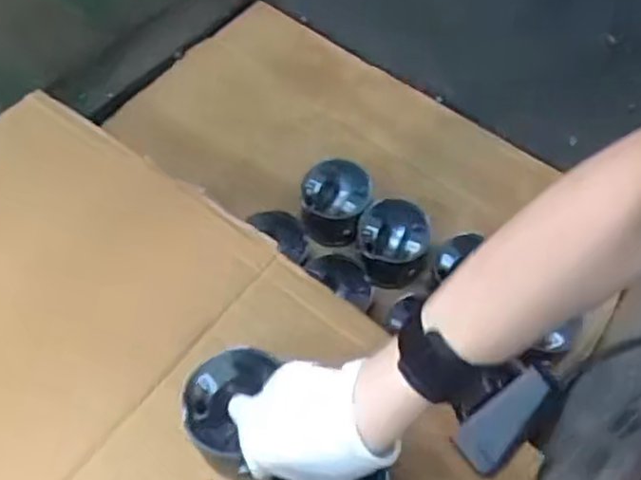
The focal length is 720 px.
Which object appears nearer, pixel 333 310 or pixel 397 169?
pixel 333 310

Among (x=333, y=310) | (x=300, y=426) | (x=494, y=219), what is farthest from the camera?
(x=494, y=219)

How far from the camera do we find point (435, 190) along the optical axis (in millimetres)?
953

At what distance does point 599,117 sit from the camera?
0.91m

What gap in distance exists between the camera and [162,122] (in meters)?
0.97

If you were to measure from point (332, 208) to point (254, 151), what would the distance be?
167mm

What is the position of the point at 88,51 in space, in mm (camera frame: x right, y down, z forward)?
(-434, -355, 1334)

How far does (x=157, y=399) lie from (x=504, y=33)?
2.096 feet

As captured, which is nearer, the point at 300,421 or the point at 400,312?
the point at 300,421

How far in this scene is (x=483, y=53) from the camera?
3.179ft

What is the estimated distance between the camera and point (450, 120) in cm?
103.9

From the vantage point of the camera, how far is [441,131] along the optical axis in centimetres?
102.7

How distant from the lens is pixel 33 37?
1.33m

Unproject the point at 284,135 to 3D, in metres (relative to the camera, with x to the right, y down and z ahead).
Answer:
(-0.051, -0.151, 1.016)

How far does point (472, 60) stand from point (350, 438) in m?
0.67

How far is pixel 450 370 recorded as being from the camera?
43.2 centimetres

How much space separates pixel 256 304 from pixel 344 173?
0.27 m

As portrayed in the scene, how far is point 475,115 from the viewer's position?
1.03 meters

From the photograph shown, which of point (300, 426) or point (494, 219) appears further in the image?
point (494, 219)

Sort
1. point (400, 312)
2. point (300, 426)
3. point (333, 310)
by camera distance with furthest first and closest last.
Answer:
point (400, 312)
point (333, 310)
point (300, 426)

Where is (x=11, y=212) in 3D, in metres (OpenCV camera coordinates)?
(-0.321, -0.030, 0.752)

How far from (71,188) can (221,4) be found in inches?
20.06

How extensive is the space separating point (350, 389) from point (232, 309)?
0.24m
